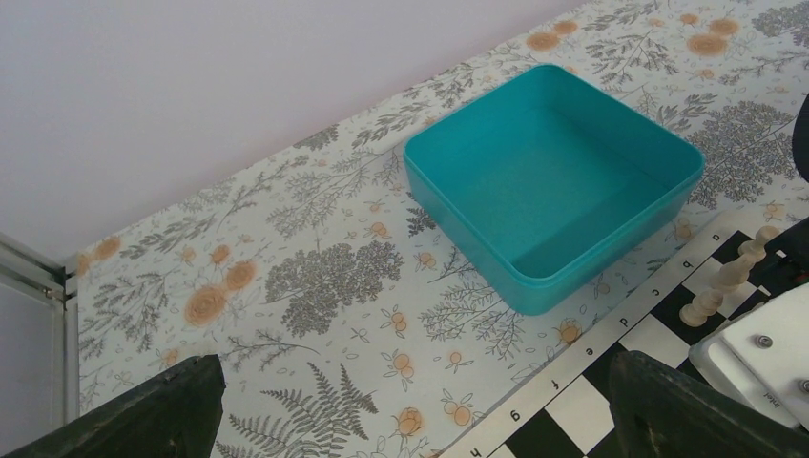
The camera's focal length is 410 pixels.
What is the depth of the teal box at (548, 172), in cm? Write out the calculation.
Actual span ≈ 19.4 cm
Endpoints: (455, 242), (633, 110)
Span in pixels = √((633 − 455)² + (242 − 110)²) = 222 px
Distance = focal length × actual span ÷ span in pixels = 410 × 19.4 ÷ 222 = 35.8 cm
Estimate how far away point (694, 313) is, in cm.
29.6
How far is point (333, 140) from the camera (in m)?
0.483
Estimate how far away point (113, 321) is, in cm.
39.4
